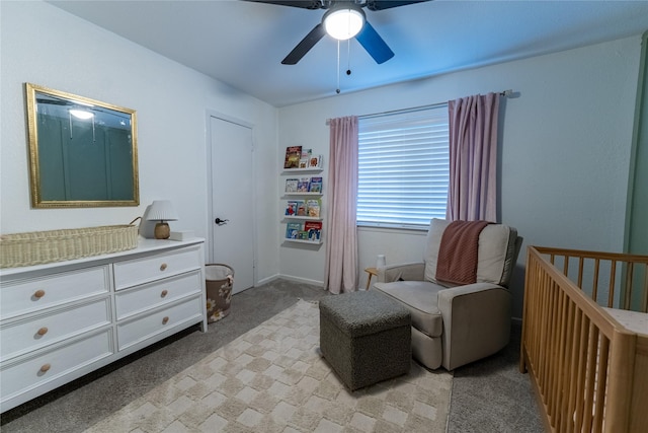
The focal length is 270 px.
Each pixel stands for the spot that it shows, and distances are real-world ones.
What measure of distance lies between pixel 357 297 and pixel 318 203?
1718 mm

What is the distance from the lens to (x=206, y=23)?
6.14ft

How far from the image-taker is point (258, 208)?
3.43m

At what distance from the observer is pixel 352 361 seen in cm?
156

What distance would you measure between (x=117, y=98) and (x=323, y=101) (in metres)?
2.08

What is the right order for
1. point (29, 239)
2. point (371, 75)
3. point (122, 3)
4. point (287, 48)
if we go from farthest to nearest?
point (371, 75) → point (287, 48) → point (122, 3) → point (29, 239)

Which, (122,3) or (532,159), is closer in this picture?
(122,3)

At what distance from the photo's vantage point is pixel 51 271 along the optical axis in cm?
143

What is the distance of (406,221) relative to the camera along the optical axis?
294cm

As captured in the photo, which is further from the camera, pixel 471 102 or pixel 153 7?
pixel 471 102

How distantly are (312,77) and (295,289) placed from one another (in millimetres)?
2396

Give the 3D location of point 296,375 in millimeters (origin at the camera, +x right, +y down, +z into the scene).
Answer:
(-179, 1022, 1729)

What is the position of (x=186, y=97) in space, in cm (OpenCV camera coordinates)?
(-129, -112, 253)

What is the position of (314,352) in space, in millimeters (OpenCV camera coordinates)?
(-71, 1005, 1992)

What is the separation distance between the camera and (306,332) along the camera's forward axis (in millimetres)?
2285

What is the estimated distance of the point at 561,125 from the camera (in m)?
2.24

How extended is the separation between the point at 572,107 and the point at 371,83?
5.74 ft

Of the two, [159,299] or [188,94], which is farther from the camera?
[188,94]

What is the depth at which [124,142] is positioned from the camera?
2096mm

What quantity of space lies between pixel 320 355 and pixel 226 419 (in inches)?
29.2

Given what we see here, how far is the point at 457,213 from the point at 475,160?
0.50 meters

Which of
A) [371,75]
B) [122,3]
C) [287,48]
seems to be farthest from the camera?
[371,75]

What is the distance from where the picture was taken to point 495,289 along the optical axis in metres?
1.83
